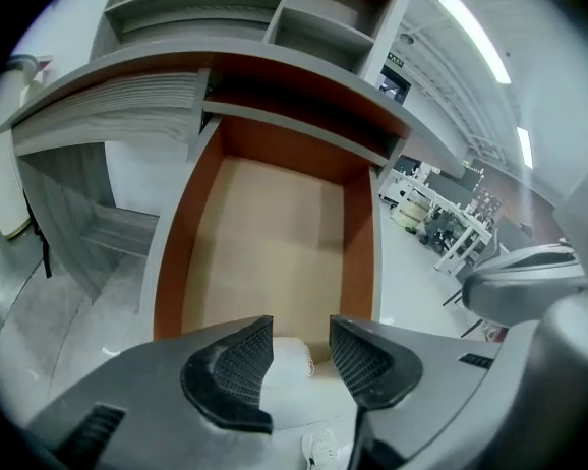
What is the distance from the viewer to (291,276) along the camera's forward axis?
16.4cm

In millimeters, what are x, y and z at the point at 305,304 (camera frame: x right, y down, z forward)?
(13, 78, 160)

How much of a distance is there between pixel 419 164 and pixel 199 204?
3.121 meters

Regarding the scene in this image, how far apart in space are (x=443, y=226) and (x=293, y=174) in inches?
109.66

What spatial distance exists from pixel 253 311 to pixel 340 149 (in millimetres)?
199

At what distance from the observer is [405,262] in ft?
4.442

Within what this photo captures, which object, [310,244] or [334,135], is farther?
[310,244]

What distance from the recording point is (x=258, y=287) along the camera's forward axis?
0.497 ft

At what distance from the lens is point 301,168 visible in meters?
0.194

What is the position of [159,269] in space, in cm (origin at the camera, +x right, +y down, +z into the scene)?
(-9.1, 2.2, 8.3)

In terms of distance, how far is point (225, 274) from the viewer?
14.5 cm

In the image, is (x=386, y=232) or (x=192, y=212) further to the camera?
(x=386, y=232)

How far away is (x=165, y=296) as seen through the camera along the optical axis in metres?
0.091

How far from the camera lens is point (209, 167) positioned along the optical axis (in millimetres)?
139

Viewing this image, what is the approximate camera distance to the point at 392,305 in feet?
3.238

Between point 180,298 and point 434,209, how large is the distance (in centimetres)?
318.0

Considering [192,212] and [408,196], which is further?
[408,196]

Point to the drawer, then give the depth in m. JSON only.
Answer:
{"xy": [268, 232], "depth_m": 0.169}
